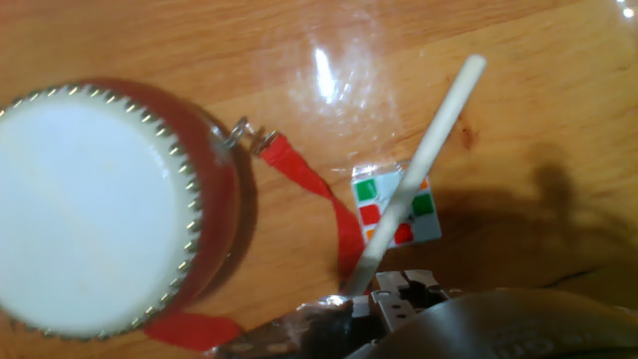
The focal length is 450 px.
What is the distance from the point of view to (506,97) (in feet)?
1.21

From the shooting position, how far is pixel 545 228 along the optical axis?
37.8 cm

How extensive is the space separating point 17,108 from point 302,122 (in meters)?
0.20

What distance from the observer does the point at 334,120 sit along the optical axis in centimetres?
38.1

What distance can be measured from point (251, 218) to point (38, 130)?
173 millimetres

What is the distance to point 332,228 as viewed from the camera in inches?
15.33

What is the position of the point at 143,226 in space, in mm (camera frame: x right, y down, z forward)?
(-113, 28, 282)

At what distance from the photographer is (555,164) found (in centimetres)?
37.3

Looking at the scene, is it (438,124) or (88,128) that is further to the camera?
(438,124)

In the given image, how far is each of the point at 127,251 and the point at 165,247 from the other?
25mm

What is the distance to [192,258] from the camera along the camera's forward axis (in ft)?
0.95

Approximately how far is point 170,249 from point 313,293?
153 mm

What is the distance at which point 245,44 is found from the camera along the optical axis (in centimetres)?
37.9

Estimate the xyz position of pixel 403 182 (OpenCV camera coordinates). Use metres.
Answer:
(0.056, 0.000, 0.322)

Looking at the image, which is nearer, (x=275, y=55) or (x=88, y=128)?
(x=88, y=128)

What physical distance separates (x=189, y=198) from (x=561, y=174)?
29.4 centimetres

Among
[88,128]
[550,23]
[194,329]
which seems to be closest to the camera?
[88,128]

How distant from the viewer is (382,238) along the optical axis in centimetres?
32.6

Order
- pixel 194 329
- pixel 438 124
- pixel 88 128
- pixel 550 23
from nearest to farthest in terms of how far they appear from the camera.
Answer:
pixel 88 128, pixel 438 124, pixel 550 23, pixel 194 329

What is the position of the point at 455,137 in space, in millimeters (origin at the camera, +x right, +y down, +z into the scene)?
(108, -38, 376)

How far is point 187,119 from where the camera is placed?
12.19 inches

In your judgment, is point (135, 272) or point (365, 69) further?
point (365, 69)

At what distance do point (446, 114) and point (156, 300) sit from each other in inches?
8.93
